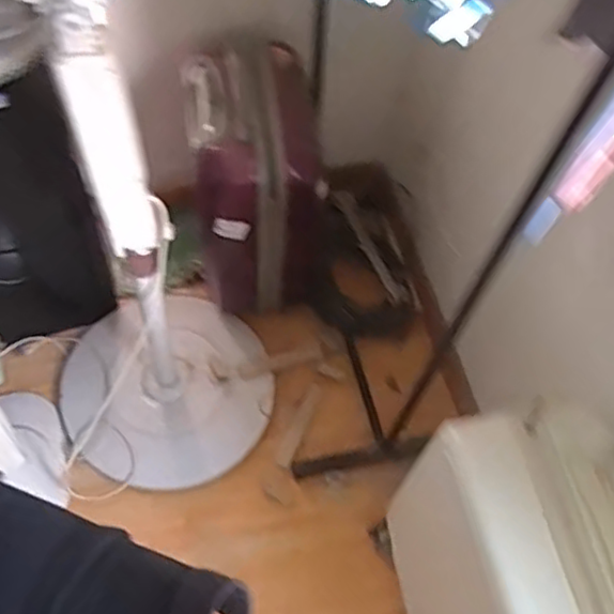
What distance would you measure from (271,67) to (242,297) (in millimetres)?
458

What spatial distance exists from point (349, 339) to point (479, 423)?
61.9cm

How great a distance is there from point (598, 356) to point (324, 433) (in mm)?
574

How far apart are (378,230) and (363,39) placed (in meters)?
0.435

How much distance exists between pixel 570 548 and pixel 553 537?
0.067 ft

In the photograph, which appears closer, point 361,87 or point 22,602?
point 22,602

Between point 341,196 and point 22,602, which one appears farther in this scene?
point 341,196

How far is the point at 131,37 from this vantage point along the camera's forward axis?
3.853 feet

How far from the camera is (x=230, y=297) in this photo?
1431 millimetres

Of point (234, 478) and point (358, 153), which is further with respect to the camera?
point (358, 153)

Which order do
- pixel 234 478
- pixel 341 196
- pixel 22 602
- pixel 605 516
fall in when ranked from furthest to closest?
pixel 341 196, pixel 234 478, pixel 605 516, pixel 22 602

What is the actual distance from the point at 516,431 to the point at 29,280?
975 mm

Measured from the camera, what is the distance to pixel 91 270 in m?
1.421

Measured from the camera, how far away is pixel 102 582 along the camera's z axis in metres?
0.250

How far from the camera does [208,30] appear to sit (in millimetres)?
1190

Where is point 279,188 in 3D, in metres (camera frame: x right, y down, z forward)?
(-0.045, -0.194, 1.175)

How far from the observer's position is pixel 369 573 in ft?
4.201

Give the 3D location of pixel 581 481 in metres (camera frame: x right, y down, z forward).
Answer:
(0.311, 0.199, 0.830)

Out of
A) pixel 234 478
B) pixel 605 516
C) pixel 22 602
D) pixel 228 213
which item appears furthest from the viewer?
pixel 234 478

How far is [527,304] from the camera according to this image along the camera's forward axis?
3.456ft

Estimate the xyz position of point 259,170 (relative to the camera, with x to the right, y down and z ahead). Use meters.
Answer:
(-0.078, -0.221, 1.161)

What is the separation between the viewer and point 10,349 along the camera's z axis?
1.467 metres

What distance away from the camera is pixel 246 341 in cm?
146.9
